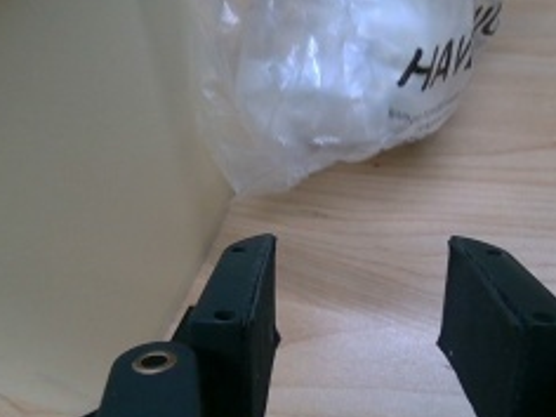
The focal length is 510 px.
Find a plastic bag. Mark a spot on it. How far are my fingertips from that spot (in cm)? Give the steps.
Where the fingertips would meet: pixel (357, 272), depth: about 11.2 cm
Plastic bag: pixel (338, 41), depth: about 16.0 cm
Forward = object depth - fingertip depth = 16.0 - 11.2 = 4.8 cm
Right of the fingertips: about -0.2 cm
Down from the fingertips: about -7.0 cm
Distance = sqrt(forward^2 + right^2 + down^2) = sqrt(4.8^2 + (-0.2)^2 + (-7.0)^2) = 8.5 cm
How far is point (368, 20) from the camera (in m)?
0.156
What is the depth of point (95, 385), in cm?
17.3
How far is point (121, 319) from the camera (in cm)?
17.3
